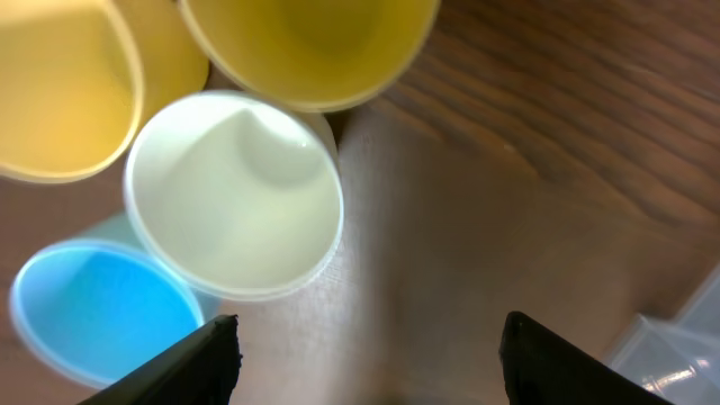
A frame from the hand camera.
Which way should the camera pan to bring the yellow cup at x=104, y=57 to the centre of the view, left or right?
left

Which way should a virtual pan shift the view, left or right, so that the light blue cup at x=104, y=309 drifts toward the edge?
right

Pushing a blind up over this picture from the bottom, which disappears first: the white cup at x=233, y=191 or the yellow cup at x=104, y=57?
the white cup

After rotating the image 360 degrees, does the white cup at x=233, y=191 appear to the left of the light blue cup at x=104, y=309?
no

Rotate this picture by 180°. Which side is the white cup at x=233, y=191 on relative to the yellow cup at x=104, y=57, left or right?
left

